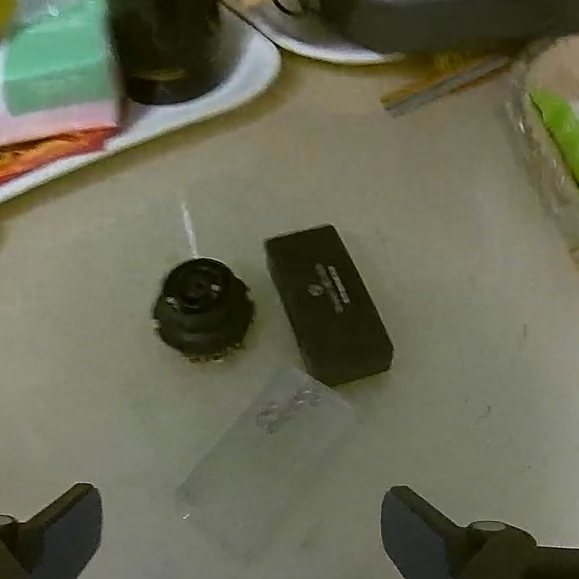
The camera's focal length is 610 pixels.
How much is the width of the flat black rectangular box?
Around 0.033 metres.
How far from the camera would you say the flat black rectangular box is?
Around 0.232 metres.
